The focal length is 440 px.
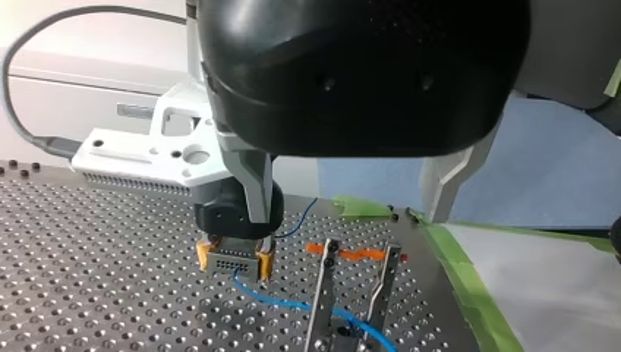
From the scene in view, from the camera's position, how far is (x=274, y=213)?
0.355 metres

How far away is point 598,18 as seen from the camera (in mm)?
963

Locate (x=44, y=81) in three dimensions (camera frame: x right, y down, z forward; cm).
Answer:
(-61.1, -24.4, 100.6)

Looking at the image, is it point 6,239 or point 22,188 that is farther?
point 22,188

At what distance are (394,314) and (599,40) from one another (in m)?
0.895

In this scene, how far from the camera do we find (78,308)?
0.360m

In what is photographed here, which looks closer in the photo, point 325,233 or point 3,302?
point 3,302

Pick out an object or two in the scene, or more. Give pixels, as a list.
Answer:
- cable (283, 302)

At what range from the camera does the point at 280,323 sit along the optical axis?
382 mm

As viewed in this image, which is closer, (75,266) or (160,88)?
(75,266)

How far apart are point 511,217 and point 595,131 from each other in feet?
1.338

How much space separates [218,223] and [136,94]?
79.6cm

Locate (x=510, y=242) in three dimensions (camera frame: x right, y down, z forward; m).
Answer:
(0.278, 0.075, 0.636)

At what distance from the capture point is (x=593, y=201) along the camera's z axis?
76.7cm

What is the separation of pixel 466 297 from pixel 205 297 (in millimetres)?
268

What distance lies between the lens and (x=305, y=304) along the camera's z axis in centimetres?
40.4

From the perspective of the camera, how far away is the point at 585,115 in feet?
3.352

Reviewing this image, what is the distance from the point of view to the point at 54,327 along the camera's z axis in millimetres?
336
